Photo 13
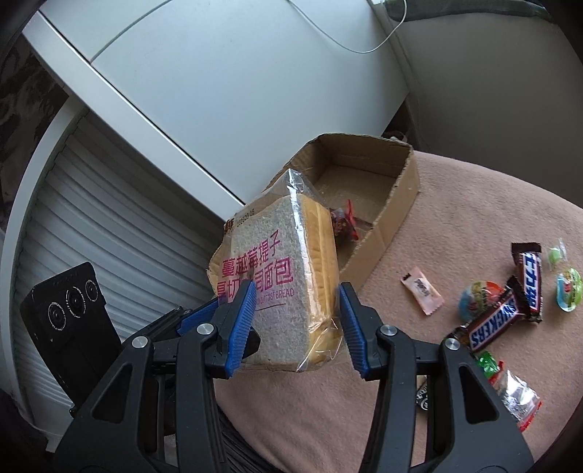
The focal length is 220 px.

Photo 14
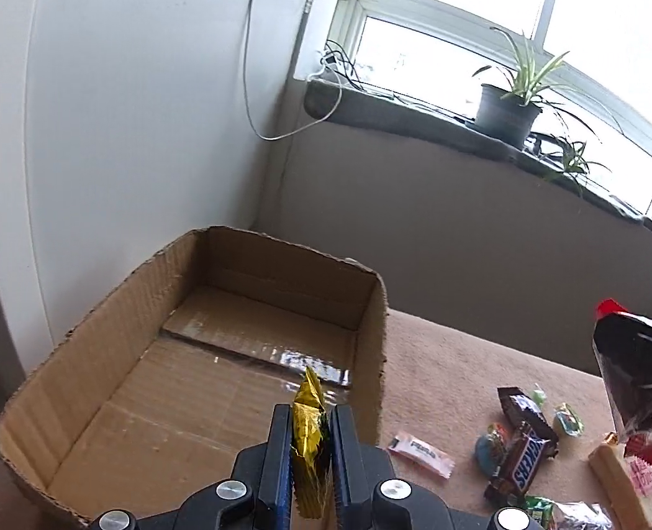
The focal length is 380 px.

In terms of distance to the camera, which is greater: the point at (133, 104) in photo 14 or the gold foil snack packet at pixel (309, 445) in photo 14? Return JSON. {"result": "point at (133, 104) in photo 14"}
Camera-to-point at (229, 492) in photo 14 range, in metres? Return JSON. {"result_m": 0.071}
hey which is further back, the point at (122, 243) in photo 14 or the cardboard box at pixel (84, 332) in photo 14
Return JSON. {"result": "point at (122, 243) in photo 14"}
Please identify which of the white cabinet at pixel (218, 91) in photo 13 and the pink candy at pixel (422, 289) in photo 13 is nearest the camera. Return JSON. {"result": "pink candy"}
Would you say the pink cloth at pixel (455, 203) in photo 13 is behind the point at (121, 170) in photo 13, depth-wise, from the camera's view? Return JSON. {"result": false}
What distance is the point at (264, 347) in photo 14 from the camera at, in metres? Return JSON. {"result_m": 0.294}
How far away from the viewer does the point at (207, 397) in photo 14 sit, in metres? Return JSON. {"result_m": 0.236}
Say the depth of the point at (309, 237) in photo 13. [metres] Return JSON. {"result_m": 0.104}
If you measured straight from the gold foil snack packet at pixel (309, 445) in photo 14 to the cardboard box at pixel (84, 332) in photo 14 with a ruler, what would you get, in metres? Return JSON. {"result_m": 0.158}
